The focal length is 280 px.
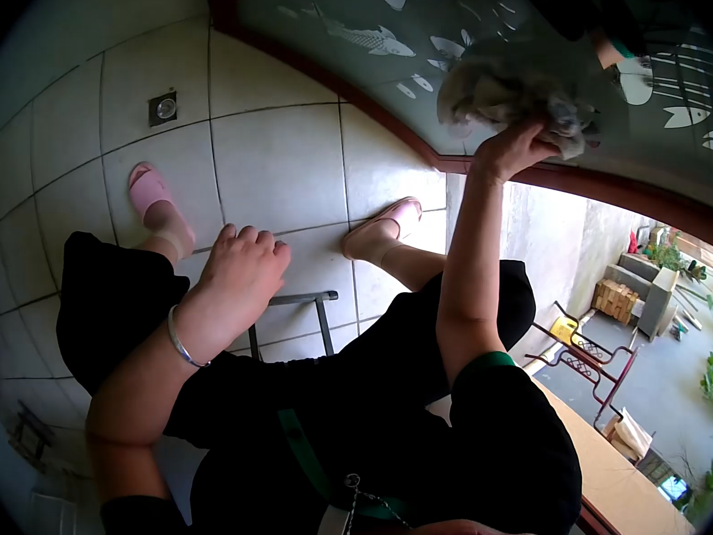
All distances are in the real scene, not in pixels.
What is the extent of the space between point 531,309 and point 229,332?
46.0cm

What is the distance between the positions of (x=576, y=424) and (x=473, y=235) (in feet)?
2.94

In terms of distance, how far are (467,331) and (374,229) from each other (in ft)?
1.39

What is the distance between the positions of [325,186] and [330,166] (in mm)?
52

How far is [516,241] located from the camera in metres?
1.00

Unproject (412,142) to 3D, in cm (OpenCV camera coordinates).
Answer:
(15.3, -34.0, 69.3)

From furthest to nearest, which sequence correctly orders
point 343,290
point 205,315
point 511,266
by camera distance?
1. point 343,290
2. point 511,266
3. point 205,315

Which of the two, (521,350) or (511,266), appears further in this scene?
(521,350)

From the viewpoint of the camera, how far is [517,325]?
42.5 centimetres

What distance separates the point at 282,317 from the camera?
2.391ft

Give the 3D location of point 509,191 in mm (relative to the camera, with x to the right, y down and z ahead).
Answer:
(564, -286, 891)

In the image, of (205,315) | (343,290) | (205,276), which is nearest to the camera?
(205,315)

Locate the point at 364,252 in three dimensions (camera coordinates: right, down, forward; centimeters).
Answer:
(1.9, -3.4, 64.9)

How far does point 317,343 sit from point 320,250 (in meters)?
0.29

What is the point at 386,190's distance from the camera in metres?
0.73

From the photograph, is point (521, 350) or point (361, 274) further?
point (521, 350)

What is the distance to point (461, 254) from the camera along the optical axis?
13.76 inches

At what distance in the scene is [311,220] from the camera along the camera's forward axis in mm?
687

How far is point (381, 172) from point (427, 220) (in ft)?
0.62

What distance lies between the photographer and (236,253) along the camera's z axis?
0.25m

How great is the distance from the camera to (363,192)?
709 millimetres

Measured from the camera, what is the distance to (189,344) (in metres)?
0.18

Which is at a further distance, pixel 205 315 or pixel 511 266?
pixel 511 266
